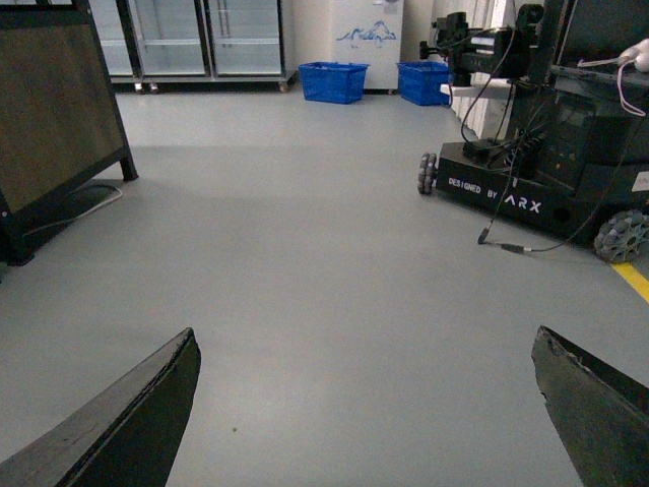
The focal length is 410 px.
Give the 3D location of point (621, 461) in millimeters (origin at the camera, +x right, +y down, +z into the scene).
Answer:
(54, 40, 73)

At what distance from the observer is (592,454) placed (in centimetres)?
7.9

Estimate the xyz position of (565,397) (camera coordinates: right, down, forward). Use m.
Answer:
(0.052, 0.033, 0.086)

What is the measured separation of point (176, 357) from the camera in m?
0.087

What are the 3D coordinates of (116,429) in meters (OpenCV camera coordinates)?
(-0.035, 0.032, 0.068)

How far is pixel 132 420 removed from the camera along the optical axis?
0.071 m

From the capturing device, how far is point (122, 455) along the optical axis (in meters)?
0.069

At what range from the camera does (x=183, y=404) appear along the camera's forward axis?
3.54 inches

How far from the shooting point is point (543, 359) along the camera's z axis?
0.093 meters

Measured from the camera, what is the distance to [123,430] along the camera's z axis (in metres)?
0.069

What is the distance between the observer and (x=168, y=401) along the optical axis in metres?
0.083

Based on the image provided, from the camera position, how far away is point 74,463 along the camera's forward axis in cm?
6.0
